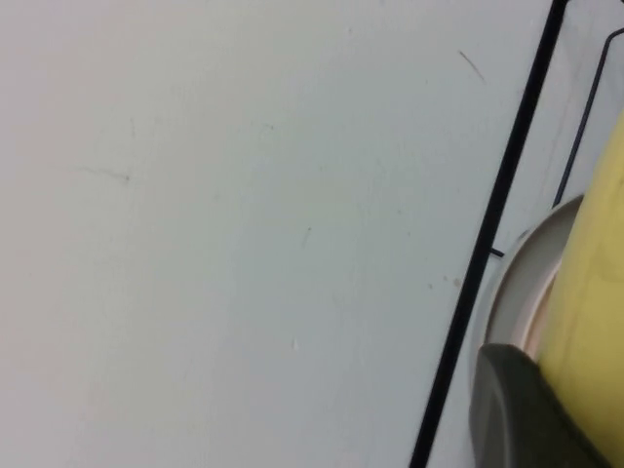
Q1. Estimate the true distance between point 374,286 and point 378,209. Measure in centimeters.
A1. around 5.6 cm

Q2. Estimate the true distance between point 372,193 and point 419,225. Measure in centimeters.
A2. around 4.6 cm

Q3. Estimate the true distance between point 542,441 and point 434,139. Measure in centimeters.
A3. around 37.6 cm

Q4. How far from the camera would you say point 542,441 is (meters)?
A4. around 0.079 m

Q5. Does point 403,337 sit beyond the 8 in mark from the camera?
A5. yes

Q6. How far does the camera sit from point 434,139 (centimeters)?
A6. around 43.5 cm

